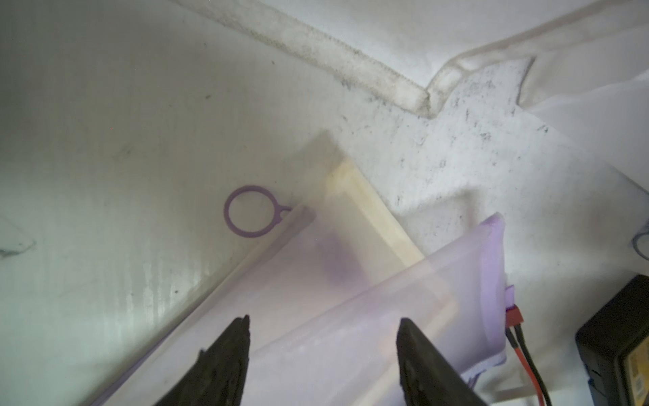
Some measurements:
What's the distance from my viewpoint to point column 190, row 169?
Maybe 0.101 m.
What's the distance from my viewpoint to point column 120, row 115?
Maybe 0.092 m.
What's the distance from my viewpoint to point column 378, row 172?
Maybe 0.123 m.
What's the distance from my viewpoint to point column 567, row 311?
Maybe 0.189 m.
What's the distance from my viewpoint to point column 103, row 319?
Maybe 0.105 m.
